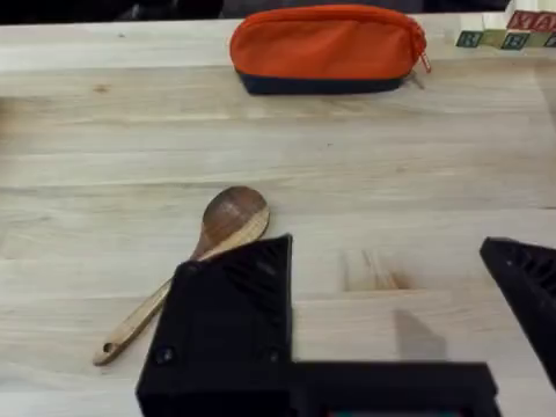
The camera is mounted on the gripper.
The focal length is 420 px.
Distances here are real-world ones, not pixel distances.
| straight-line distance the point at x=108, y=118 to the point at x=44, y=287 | 8.9 inches |
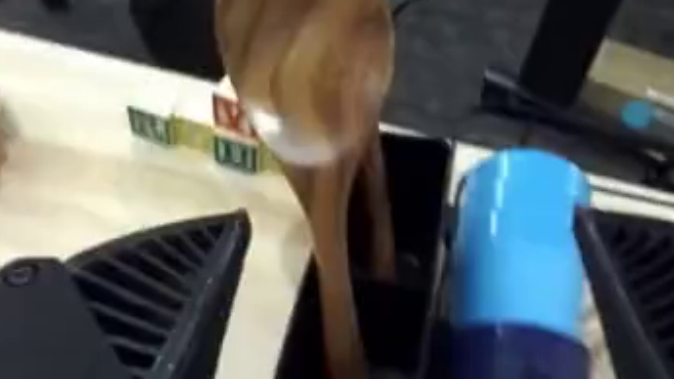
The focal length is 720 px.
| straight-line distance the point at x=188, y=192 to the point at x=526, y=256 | 8.9 inches |
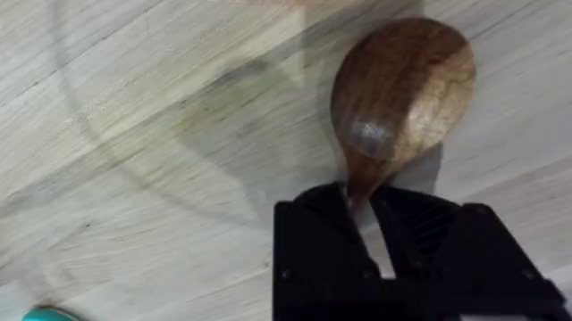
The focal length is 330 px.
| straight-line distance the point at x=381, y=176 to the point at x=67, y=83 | 7.6 inches |
